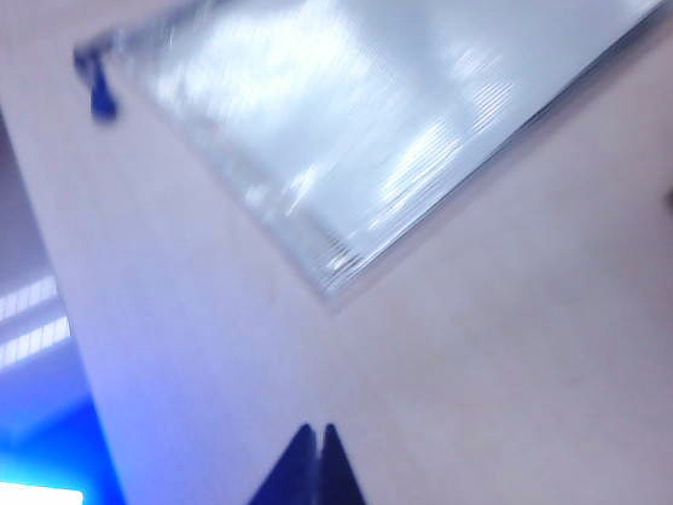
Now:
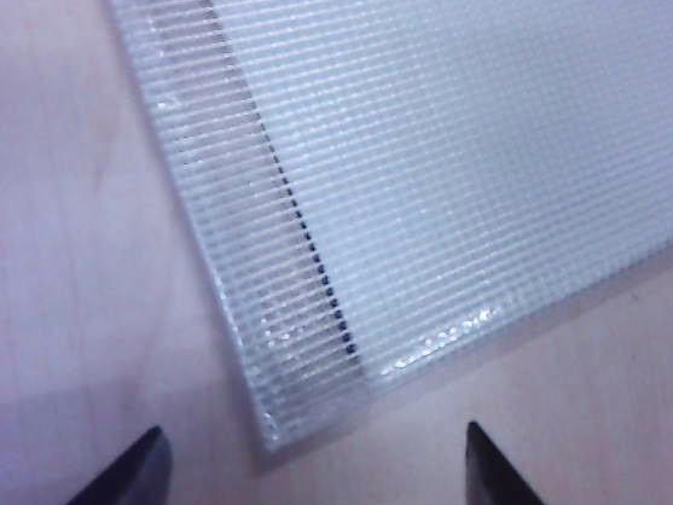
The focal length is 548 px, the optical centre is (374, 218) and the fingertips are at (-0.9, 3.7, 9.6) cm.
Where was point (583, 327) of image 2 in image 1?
[465, 213]
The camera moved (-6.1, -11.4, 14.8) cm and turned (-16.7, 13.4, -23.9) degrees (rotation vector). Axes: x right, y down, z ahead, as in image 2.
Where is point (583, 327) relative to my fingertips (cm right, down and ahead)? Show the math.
Match in image 1: (465, 213)
Lens distortion: small
Corrected for the turn = (465, 213) rotated by (16.7, -13.4, 23.9) degrees = (368, 65)
Disparity in y = 65 - 327 = -262 px
Pixels from centre = 65 - 218 = -153 px
Depth = (focal length · move down - pixels from centre · move ahead) / disparity = (548 · (-11.4) - (-153) · 14.8) / (-262) = (-6247.2 - (-2264.4)) / (-262) = -3982.8 / (-262) = 15.2 cm
Right of the camera = (x - centre x) · depth / focal length = (583 - 374) · 15.2 / 548 = 5.8 cm
Down from the camera = (y - centre y) · depth / focal length = (327 - 218) · 15.2 / 548 = 3.0 cm
Offset = (right, down, depth) - fingertips = (5.8, 3.0, 15.2) - (-0.9, 3.7, 9.6) = (6.7, -0.7, 5.6) cm
Would the fingertips close on that exact spot? no
